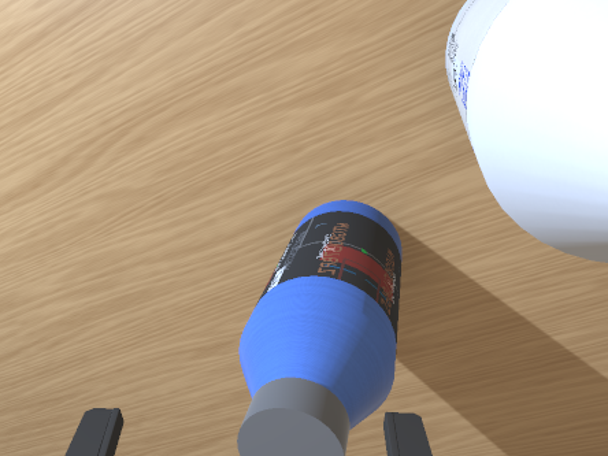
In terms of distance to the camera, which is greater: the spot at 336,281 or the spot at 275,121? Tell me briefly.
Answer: The spot at 275,121 is further away.
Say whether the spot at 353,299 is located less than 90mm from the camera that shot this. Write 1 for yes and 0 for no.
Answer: 0
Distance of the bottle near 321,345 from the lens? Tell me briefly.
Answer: About 164mm.
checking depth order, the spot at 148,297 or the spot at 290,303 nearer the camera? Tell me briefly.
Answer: Should be the spot at 290,303.
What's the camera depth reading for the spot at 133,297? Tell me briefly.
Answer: It's 304mm away.
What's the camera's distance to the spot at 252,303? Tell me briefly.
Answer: The spot at 252,303 sits about 291mm away.
